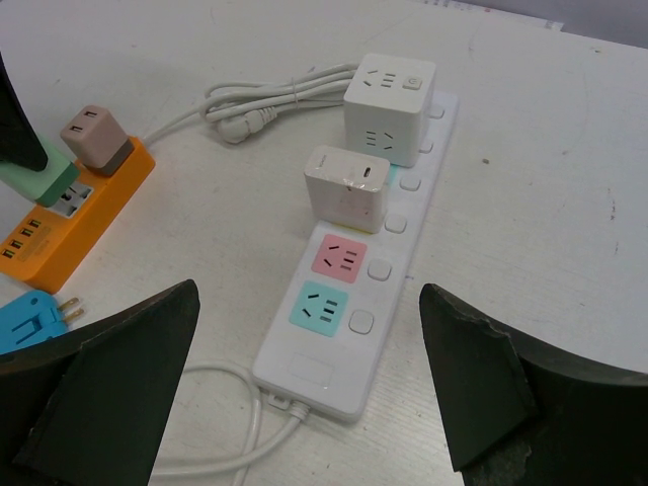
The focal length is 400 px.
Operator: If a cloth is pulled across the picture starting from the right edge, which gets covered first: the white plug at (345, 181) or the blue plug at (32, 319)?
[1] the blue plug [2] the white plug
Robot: 2
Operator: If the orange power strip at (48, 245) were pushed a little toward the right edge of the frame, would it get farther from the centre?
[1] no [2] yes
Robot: 1
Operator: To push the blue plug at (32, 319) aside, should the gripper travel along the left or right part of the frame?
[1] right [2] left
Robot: 2
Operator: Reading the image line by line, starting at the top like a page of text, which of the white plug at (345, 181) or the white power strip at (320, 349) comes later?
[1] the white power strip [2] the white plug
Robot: 1
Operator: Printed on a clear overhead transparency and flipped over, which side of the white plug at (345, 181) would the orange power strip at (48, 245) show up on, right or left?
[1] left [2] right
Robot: 2
